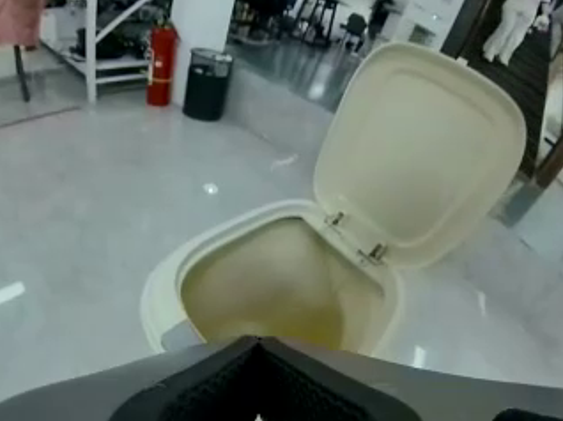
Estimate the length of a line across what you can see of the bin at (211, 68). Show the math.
Physical size: about 35.7 cm
Edges: (201, 120), (213, 50)
Size in the image = sqrt((213 - 201)^2 + (120 - 50)^2) = 71 px
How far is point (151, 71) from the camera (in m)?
1.230
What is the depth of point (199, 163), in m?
1.059
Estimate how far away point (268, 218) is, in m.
0.341
